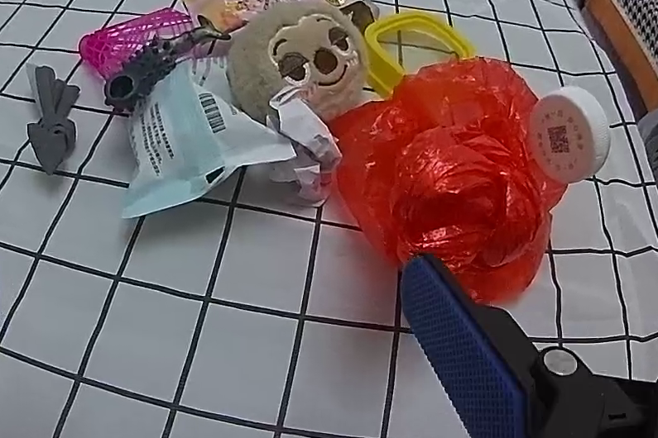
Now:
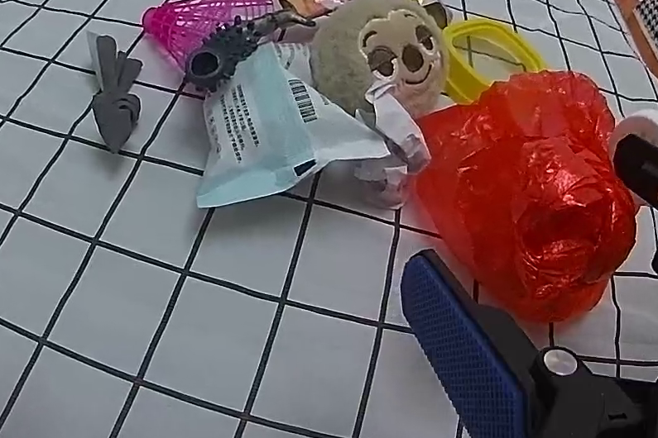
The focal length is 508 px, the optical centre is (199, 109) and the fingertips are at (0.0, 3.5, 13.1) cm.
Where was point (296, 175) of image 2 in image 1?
[208, 182]
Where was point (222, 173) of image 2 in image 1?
[142, 186]
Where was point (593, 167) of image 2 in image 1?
[482, 152]
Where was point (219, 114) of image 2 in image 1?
[139, 131]
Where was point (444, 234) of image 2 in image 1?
[362, 227]
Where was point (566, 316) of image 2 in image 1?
[492, 297]
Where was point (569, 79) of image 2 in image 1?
[481, 66]
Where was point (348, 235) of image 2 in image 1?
[268, 234]
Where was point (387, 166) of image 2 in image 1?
[297, 167]
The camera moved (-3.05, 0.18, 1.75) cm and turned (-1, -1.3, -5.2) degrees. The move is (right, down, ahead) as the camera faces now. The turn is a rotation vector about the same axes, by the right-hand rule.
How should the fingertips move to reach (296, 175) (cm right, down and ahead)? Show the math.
Same point in image 1: (208, 182)
Lens distortion: small
Corrected for the turn = (208, 182) rotated by (1, 1.3, 5.2) degrees = (213, 174)
Shift in x = 213 − 296 = -83 px
Pixels from centre = 213 − 199 = 14 px
Depth = (focal length × move right − pixels from centre × move ahead) ÷ shift = (508 × (-3.05) − 14 × 1.75) ÷ (-83) = (-1549.4 − 24.5) ÷ (-83) = -1573.9 ÷ (-83) = 19.0 cm
Right of the camera = (x − centre x) × depth ÷ focal length = (296 − 199) × 19.0 ÷ 508 = 3.6 cm
Down from the camera = (y − centre y) × depth ÷ focal length = (175 − 109) × 19.0 ÷ 508 = 2.5 cm
Offset = (right, down, depth) − fingertips = (3.6, 2.5, 19.0) − (0.0, 3.5, 13.1) = (3.6, -1.0, 5.9) cm
Would the fingertips close on that exact spot? no
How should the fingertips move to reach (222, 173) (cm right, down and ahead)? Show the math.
Same point in image 1: (142, 186)
Lens distortion: small
Corrected for the turn = (142, 186) rotated by (1, 1.3, 5.2) degrees = (147, 172)
Shift in x = 147 − 222 = -75 px
Pixels from centre = 147 − 199 = -52 px
Depth = (focal length × move right − pixels from centre × move ahead) ÷ shift = (508 × (-3.05) − (-52) × 1.75) ÷ (-75) = (-1549.4 − (-91)) ÷ (-75) = -1458.4 ÷ (-75) = 19.4 cm
Right of the camera = (x − centre x) × depth ÷ focal length = (222 − 199) × 19.4 ÷ 508 = 0.9 cm
Down from the camera = (y − centre y) × depth ÷ focal length = (173 − 109) × 19.4 ÷ 508 = 2.4 cm
Offset = (right, down, depth) − fingertips = (0.9, 2.4, 19.4) − (0.0, 3.5, 13.1) = (0.9, -1.1, 6.3) cm
Would the fingertips close on that exact spot? no
